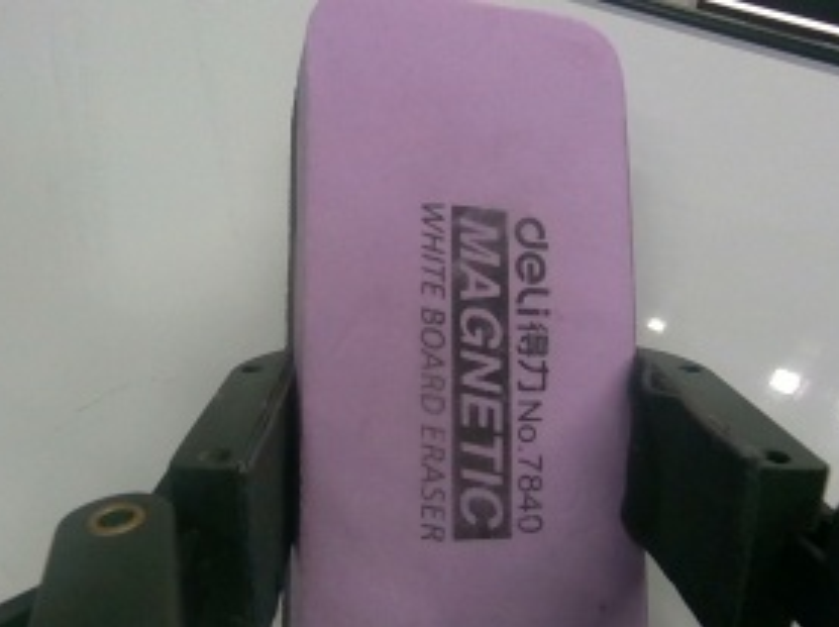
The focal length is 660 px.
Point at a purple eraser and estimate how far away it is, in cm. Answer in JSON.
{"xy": [470, 595], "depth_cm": 8.8}
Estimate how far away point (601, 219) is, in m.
0.094
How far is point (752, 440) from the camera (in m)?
0.072
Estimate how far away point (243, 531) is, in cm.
6.9
